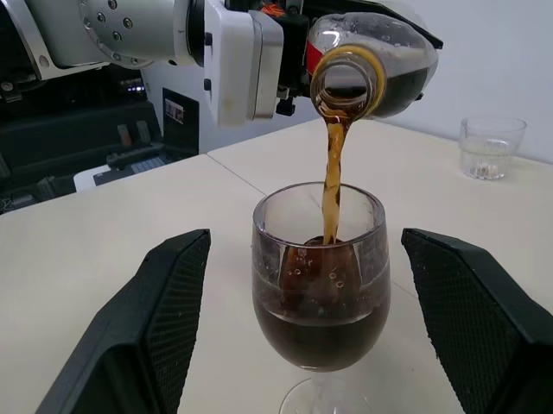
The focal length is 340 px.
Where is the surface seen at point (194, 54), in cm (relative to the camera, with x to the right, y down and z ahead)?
(-4.4, -9.6, 21.2)

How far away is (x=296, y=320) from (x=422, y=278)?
3.27 inches

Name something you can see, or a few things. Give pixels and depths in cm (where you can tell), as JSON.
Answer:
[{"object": "dark drink", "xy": [333, 185], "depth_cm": 16.2}, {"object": "short clear tumbler", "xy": [488, 146]}]

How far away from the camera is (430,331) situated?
0.086 meters

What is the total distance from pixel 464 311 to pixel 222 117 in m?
0.123

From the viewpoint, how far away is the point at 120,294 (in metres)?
0.066

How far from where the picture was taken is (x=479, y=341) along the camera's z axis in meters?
0.066

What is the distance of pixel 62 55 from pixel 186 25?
0.084m

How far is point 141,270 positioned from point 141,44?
0.187m

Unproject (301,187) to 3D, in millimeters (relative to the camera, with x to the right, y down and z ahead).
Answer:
(20, -12, 189)

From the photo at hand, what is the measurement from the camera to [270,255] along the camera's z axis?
165mm

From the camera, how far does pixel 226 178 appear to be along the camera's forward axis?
25.91 inches

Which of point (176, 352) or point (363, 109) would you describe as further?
point (363, 109)

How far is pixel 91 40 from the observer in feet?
0.711

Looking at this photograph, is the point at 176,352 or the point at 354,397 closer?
the point at 176,352

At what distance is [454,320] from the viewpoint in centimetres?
7.5

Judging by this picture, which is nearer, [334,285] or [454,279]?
[454,279]

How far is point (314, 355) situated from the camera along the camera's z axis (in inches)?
6.59
